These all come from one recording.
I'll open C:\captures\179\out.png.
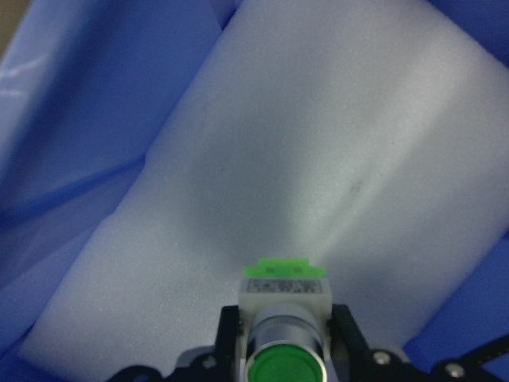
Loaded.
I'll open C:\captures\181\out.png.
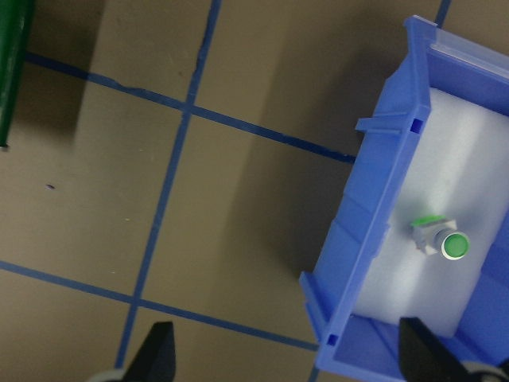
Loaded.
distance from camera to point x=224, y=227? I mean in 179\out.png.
22.2 centimeters or so.
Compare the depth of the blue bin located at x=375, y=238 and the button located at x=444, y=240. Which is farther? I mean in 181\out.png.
The button lies farther out.
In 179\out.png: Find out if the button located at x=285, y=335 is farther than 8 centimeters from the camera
yes
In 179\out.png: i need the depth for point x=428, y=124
Maybe 21.1 centimeters.
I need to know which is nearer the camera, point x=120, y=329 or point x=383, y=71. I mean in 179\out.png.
Point x=383, y=71 is closer.
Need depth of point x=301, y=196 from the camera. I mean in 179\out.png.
It's about 21.9 centimeters away.
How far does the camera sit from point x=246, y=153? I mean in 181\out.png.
42.0 centimeters from the camera.
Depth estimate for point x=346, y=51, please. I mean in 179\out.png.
The depth is 20.2 centimeters.
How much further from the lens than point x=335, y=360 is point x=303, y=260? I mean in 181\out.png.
About 11.4 centimeters further away.
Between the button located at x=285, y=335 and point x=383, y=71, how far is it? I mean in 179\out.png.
Roughly 15.0 centimeters in a straight line.
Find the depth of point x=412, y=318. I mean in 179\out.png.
That's 23.7 centimeters.
